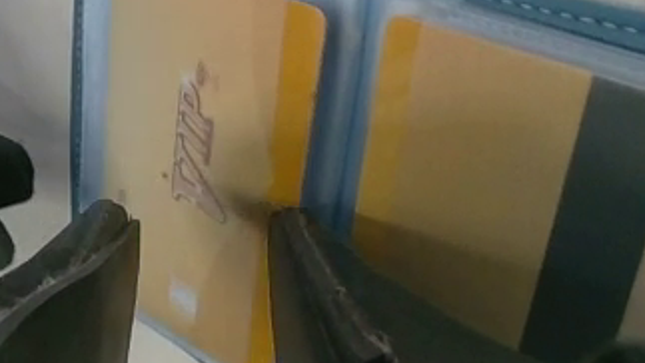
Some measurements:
Let me know the depth of the card at pixel (x=212, y=56). Give it in inches. Return JSON.

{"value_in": 6.2}

